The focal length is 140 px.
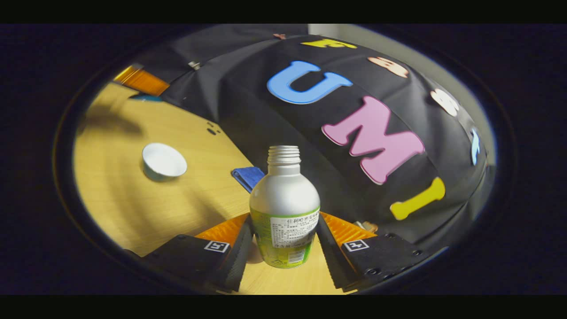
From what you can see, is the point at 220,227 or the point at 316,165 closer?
the point at 220,227

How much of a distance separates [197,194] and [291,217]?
19.5cm

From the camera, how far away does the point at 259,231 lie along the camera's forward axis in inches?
4.39

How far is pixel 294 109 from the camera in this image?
503mm

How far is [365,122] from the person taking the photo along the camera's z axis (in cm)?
41.6

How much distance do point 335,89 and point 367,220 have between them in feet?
2.144

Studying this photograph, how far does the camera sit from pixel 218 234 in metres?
0.091

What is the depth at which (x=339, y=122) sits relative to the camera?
0.455m

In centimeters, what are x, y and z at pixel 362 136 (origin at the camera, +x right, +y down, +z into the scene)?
(30.2, -14.6, 43.2)

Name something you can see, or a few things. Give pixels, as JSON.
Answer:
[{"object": "open teacup", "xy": [163, 162]}]

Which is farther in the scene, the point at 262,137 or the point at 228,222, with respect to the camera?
the point at 262,137

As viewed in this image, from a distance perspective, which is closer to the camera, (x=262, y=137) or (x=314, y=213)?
(x=314, y=213)

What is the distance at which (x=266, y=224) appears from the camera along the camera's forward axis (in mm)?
105

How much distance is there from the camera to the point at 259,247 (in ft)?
0.402

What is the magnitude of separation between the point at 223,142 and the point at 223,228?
1.591ft

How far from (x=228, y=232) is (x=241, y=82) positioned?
74.1cm

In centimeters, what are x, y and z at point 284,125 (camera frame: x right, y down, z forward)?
(0.1, -21.1, 52.9)

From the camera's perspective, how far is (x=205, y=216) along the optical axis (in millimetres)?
183
